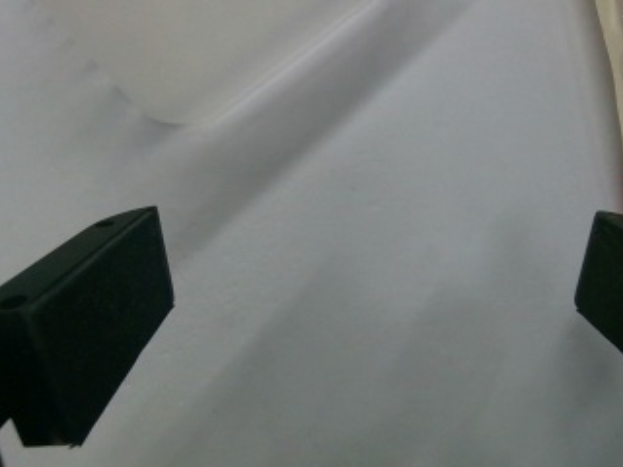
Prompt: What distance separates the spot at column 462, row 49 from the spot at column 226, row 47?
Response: 90 mm.

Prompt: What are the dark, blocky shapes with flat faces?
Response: They look like the fingers of the robot's gripper.

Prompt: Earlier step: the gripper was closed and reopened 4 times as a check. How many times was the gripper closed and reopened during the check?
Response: 4 times

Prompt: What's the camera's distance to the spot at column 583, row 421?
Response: 101 mm.

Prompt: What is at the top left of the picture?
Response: a pale, round-cornered object, perhaps a container

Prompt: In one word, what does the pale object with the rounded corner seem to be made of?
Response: Plastic

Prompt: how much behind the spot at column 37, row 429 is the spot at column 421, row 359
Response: 51 mm.

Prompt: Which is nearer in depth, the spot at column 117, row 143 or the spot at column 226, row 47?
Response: The spot at column 226, row 47.

